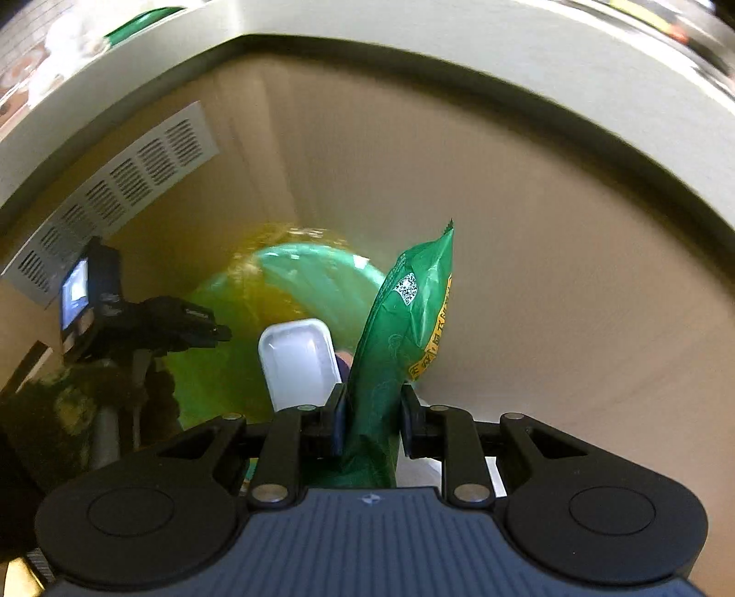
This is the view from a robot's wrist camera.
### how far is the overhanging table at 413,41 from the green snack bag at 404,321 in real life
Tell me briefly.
Straight line: 17.5 cm.

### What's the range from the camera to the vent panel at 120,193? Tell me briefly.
Its depth is about 29.1 cm.

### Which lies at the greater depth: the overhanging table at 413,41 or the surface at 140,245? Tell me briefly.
The surface at 140,245 is the more distant one.

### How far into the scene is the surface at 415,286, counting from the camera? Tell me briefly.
Estimated at 12.5 cm.

